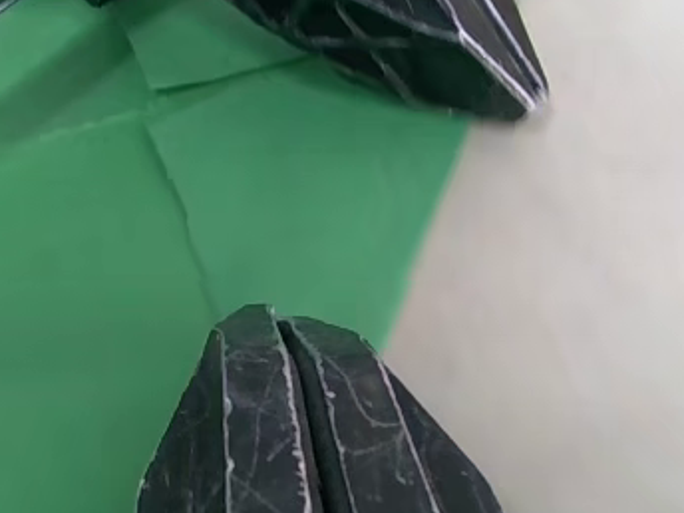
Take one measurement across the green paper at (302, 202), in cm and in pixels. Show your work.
Actual size ≈ 4.6 cm
Endpoints: (158, 148), (418, 246)
Size in the image = √((418 - 158)² + (246 - 148)²) = 278 px
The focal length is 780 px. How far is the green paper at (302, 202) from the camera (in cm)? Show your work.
Distance = focal length · actual size / size in the image = 780 · 4.6 / 278 = 12.9 cm
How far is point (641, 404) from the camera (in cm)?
10.0
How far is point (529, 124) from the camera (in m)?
0.13
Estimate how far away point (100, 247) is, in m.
0.12
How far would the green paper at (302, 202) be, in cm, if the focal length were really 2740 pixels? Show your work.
Distance = focal length · actual size / size in the image = 2740 · 4.6 / 278 = 45.3 cm
